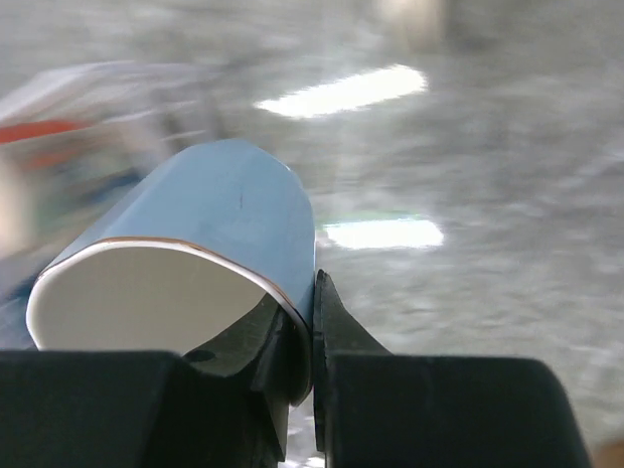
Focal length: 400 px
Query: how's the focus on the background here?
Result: The background is heavily blurred, with two bright light reflections showing on the grey surface.
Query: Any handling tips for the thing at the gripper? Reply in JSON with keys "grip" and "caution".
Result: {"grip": "hold it by the wall near the rim with light, steady force", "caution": "avoid squeezing hard or knocking the rim against nearby items"}
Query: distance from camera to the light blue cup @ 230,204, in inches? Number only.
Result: 4.8
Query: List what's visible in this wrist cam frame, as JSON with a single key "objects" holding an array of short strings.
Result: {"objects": ["light blue cup", "black gripper fingers", "grey mottled surface with light reflections", "blurry clear item with red and white parts"]}
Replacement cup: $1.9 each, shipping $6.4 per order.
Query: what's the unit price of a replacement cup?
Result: $1.9 each
